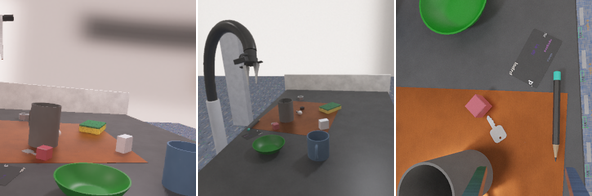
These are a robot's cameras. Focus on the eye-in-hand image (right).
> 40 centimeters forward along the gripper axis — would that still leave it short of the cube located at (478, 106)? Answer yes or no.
no
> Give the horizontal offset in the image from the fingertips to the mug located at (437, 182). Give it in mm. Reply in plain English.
The left-right offset of the mug located at (437, 182) with respect to the end effector is 134 millimeters to the left.
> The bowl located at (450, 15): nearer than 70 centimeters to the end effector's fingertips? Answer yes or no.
yes
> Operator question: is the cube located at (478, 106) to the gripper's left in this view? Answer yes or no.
yes
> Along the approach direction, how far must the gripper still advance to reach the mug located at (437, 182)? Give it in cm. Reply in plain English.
Looking down the gripper's axis, the fingertips are behind the mug located at (437, 182) by 15.0 centimeters.
